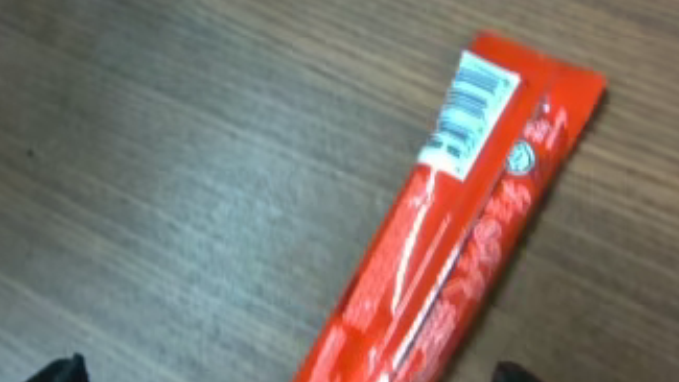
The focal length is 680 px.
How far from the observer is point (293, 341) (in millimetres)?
172

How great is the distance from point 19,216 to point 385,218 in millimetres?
107

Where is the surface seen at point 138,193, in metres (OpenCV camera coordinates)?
(-0.057, 0.001, 0.190)

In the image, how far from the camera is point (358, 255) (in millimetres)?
176

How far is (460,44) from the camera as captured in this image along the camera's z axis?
0.614 ft

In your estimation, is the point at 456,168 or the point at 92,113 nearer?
the point at 456,168

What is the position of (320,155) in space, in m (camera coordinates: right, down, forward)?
(-0.005, -0.010, 0.185)

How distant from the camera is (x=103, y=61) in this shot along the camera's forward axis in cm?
20.4

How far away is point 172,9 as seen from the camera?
0.20 m

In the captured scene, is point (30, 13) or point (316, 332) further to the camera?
point (30, 13)

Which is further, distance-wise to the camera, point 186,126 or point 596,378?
point 186,126

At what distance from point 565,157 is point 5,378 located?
0.16 m

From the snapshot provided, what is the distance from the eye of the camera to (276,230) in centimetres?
18.1

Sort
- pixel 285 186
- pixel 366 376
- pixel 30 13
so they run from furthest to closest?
pixel 30 13 → pixel 285 186 → pixel 366 376

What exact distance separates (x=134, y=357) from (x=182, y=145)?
0.06 m

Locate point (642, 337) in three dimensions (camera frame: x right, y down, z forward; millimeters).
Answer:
(68, 33, 161)

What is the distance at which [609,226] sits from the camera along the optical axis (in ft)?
0.55

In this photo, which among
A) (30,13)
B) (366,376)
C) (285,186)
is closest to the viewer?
(366,376)

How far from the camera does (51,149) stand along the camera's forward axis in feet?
0.65

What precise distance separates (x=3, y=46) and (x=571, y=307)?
18.7 centimetres

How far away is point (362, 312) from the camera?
16.3 centimetres

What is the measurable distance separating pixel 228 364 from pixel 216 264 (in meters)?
0.03
